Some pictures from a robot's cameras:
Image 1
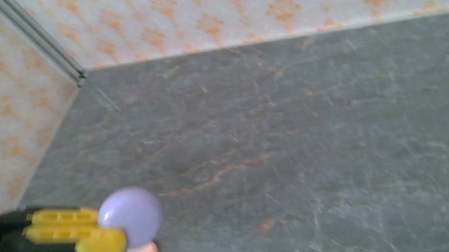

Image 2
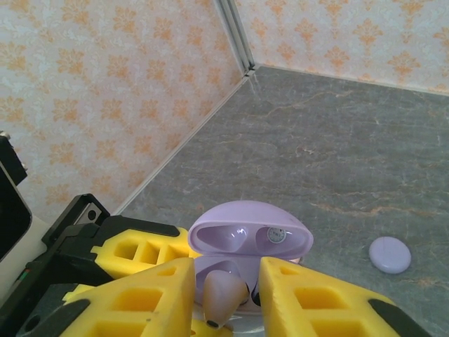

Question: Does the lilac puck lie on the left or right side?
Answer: right

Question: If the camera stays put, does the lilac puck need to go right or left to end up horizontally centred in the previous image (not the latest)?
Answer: right

